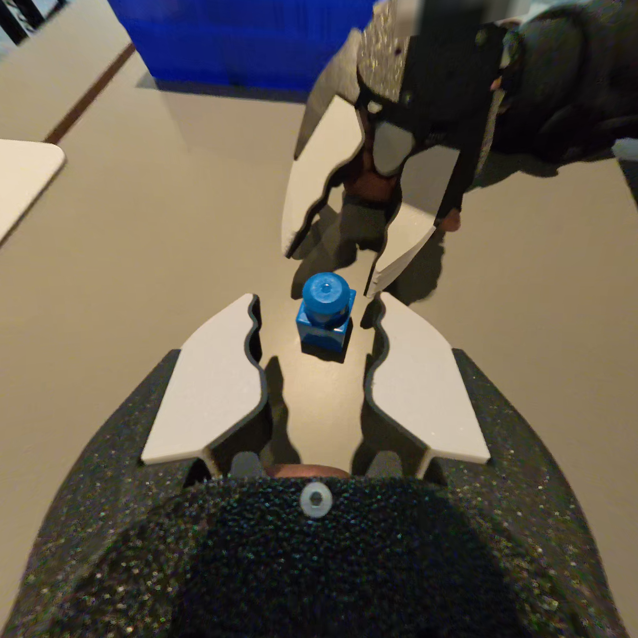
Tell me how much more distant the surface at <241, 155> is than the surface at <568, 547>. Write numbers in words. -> two hundred thirty-two millimetres
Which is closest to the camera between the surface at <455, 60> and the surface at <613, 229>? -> the surface at <455, 60>
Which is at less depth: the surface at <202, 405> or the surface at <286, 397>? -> the surface at <202, 405>
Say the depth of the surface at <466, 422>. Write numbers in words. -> sixty-nine millimetres
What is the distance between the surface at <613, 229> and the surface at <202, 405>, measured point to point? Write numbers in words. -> three hundred forty-two millimetres
